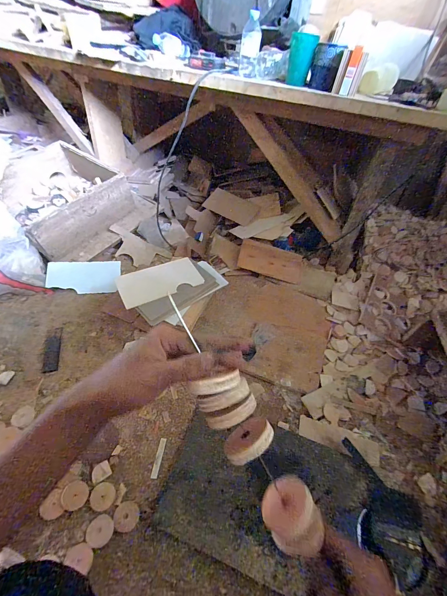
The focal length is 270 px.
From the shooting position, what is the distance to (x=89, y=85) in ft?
3.780

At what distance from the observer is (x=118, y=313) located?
95.0 cm

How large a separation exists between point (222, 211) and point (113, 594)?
1194 millimetres

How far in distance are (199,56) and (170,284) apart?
2.396 ft

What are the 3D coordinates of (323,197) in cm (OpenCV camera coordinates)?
(37.2, -37.6, 100.1)

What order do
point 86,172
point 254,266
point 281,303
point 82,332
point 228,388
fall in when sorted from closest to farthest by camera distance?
point 228,388, point 82,332, point 281,303, point 254,266, point 86,172

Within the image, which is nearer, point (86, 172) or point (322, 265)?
point (322, 265)

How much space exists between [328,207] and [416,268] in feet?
1.303

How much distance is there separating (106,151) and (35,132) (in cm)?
105.4

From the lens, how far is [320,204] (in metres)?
1.018

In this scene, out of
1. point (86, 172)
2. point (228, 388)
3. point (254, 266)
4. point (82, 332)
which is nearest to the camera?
point (228, 388)

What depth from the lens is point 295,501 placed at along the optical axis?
260 mm

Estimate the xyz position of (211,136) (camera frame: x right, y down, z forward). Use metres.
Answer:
(-0.062, -0.839, 1.391)

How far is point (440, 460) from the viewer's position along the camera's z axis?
0.705 m

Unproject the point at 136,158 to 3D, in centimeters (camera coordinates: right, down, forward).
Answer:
(-49.8, -79.7, 153.3)

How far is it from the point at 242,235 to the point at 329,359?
23.92 inches

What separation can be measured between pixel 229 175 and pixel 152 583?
152.4 cm

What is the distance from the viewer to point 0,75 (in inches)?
75.81

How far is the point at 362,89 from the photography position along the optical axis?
813 mm

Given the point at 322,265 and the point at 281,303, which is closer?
the point at 281,303

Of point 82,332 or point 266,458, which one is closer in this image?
point 266,458

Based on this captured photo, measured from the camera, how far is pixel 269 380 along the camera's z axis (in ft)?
2.622

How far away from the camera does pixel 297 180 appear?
3.378ft
